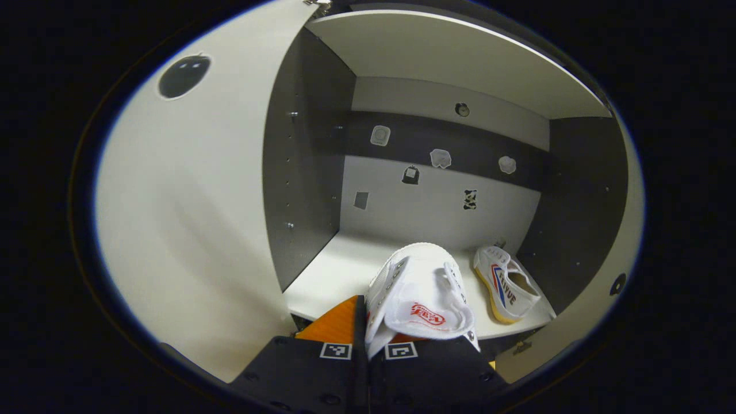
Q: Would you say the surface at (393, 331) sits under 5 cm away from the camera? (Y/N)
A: N
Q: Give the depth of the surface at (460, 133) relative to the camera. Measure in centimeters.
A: about 31 cm
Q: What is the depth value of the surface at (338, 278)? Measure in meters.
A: about 0.28 m
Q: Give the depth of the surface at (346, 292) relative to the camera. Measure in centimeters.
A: about 25 cm
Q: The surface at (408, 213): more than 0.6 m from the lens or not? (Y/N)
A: N
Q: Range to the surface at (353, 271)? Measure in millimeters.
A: about 307 mm
